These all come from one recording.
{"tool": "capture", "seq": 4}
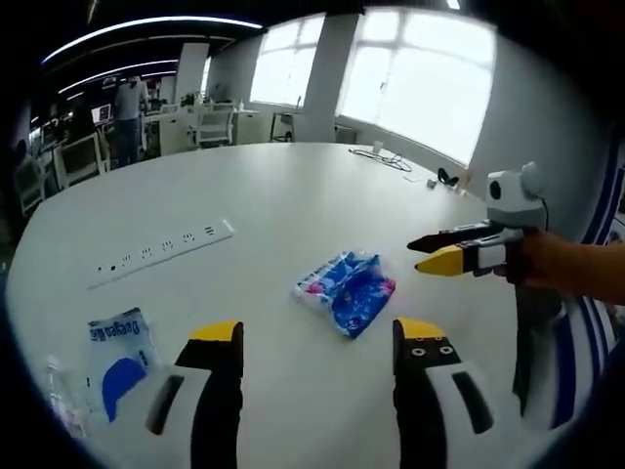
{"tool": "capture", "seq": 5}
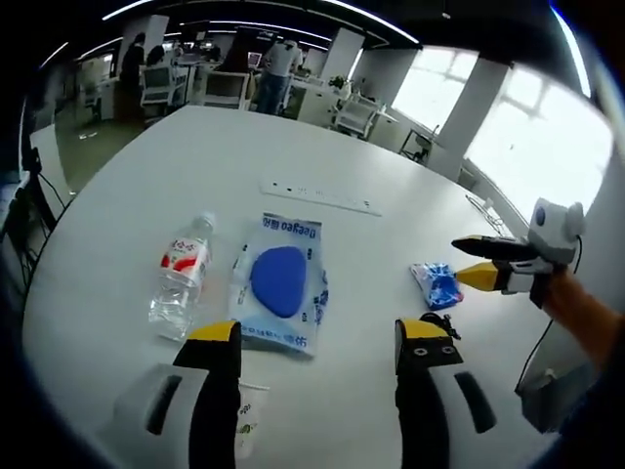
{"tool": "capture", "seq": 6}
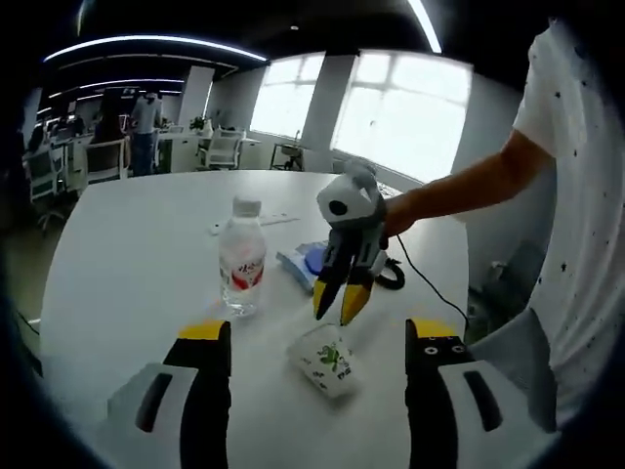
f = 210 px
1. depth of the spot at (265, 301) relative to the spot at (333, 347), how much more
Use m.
0.11
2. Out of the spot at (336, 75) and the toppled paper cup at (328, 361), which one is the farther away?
spot at (336, 75)
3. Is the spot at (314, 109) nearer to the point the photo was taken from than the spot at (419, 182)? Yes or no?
no
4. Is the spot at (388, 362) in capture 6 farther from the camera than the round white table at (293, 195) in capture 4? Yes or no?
no
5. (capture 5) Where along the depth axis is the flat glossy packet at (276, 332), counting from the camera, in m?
0.22
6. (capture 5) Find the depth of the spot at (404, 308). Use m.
0.31
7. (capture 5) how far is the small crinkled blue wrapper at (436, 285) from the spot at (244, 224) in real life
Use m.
0.38
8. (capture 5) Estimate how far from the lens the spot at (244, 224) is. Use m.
0.33
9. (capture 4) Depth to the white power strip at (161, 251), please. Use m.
0.27
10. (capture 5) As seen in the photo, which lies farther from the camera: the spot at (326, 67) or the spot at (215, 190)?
spot at (326, 67)
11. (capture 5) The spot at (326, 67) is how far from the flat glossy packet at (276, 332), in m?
5.96
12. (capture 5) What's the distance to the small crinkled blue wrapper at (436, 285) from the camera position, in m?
0.35
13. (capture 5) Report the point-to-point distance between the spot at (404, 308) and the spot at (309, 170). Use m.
0.41
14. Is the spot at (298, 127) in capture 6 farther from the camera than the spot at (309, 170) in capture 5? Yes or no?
yes
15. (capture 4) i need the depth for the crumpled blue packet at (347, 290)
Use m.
0.27
